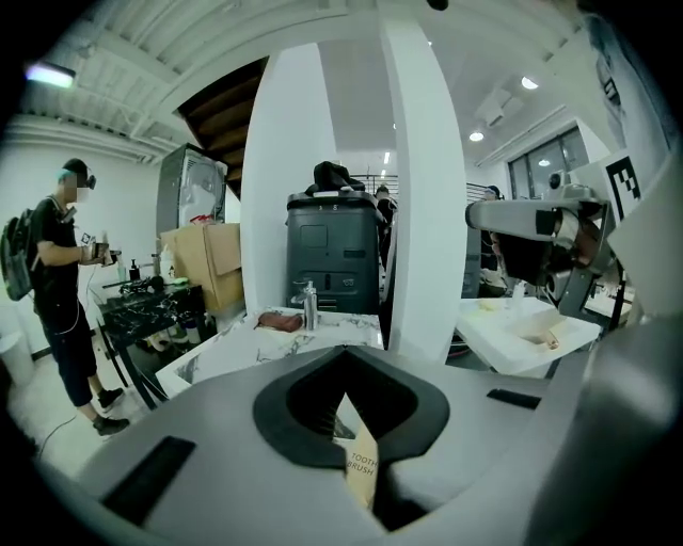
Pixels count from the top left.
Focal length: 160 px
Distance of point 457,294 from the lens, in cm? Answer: The camera sees point 457,294 at a depth of 51.3 centimetres.
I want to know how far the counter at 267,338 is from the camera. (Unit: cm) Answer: From the lens, the counter at 267,338 is about 51.6 centimetres away.
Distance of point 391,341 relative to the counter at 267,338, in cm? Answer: Going straight from the counter at 267,338 to point 391,341 covers 52.9 centimetres.
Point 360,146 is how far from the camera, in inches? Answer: The estimated depth of point 360,146 from the camera is 178.9 inches.
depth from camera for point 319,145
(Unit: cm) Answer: Measured from the camera, point 319,145 is 193.9 centimetres away.
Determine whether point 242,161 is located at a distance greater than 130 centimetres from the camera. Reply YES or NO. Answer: YES
